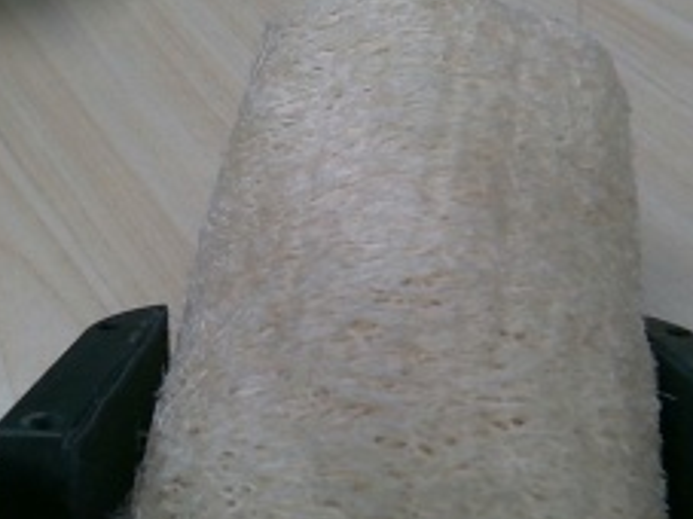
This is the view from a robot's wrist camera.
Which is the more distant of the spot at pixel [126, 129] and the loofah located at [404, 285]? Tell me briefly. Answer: The spot at pixel [126, 129] is the farther one.
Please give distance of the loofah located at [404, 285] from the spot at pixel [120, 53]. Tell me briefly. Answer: Around 14.7 cm, point to point.
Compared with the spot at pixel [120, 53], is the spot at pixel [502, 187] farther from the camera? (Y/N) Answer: N
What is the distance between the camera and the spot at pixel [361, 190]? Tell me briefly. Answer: The spot at pixel [361, 190] sits about 6.4 cm away.
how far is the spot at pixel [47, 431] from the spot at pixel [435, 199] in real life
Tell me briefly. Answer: I'd say 4.2 cm.
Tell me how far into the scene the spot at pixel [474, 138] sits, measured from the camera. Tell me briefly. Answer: Close to 6.6 cm.
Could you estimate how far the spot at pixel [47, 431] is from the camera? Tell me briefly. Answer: Somewhere near 6.0 cm.
